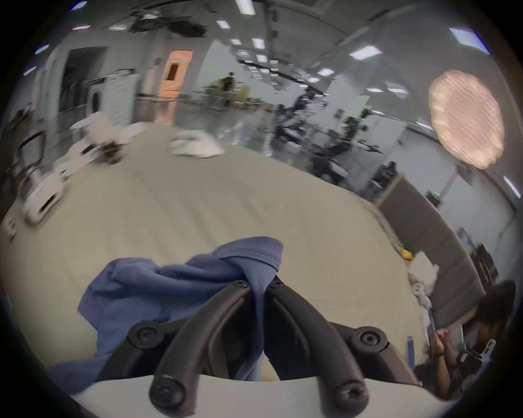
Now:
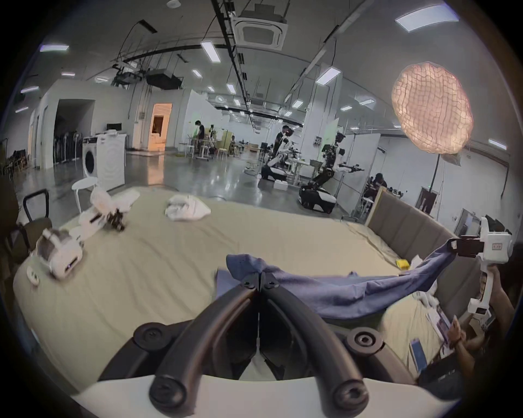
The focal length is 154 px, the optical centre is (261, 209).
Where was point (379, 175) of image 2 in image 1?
[393, 163]
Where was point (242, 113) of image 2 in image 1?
[264, 70]
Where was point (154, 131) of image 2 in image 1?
[168, 78]
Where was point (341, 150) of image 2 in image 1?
[364, 127]
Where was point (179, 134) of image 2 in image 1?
[194, 82]
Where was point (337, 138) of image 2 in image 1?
[362, 114]
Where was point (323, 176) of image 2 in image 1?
[339, 147]
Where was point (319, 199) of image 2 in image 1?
[329, 170]
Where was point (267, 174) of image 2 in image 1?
[280, 134]
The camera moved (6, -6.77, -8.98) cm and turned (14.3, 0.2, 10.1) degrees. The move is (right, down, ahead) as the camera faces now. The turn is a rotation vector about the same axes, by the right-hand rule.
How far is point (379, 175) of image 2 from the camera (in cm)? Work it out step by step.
Match in image 1: (393, 163)
Lens distortion: too large to triangulate
Depth by eye: about 355.4 cm
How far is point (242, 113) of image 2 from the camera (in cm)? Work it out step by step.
Match in image 1: (264, 70)
Lens distortion: too large to triangulate
Depth by eye: about 624.8 cm
